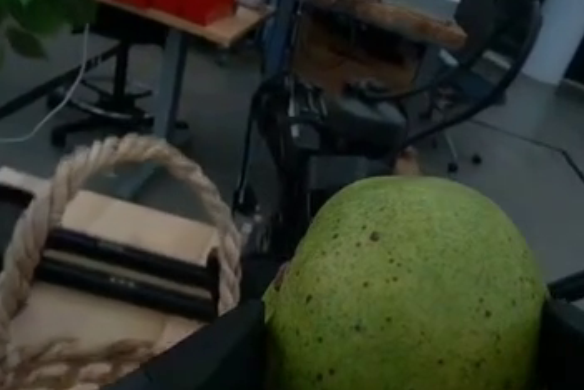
[INFO] the green pear at (403, 349) z-depth: 9.3 centimeters
[INFO] L/R offset to the green pear at (403, 349): 0.2 centimeters left
